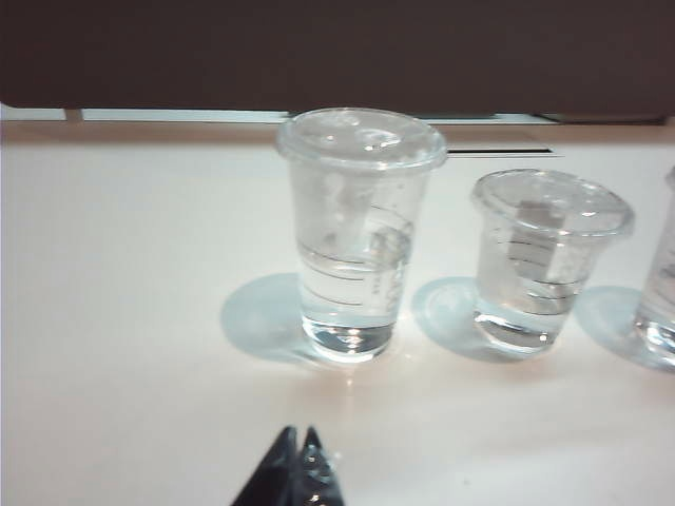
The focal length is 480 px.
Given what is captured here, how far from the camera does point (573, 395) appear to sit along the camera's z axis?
0.308 meters

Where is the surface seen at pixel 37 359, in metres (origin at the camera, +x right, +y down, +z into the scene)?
(-0.198, 0.068, 0.309)

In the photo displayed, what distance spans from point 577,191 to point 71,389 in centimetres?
34.4

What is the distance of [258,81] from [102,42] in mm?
213

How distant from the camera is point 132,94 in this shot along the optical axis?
70.3 centimetres

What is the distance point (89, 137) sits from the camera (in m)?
0.664

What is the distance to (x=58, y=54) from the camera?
0.655 meters

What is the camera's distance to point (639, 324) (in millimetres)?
361

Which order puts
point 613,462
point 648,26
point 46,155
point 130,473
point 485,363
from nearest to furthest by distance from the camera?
point 130,473 < point 613,462 < point 485,363 < point 46,155 < point 648,26

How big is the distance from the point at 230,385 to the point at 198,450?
47mm

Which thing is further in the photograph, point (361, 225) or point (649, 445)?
point (649, 445)

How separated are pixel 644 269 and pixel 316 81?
514 millimetres

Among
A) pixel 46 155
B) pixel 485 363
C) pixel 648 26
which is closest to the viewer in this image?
pixel 485 363

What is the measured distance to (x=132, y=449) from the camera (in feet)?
0.846

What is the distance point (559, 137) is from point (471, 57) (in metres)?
0.194

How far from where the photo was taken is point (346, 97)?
0.755 metres

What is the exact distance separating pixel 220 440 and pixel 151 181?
375 millimetres

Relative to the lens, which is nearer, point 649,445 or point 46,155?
point 649,445

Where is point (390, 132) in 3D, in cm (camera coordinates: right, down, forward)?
(2.5, -7.0, 27.5)

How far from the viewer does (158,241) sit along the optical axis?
44.0cm

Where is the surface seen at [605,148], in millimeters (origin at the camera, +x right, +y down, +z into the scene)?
(403, -165, 747)

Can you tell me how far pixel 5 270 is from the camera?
389 mm

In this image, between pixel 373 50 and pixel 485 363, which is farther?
pixel 373 50
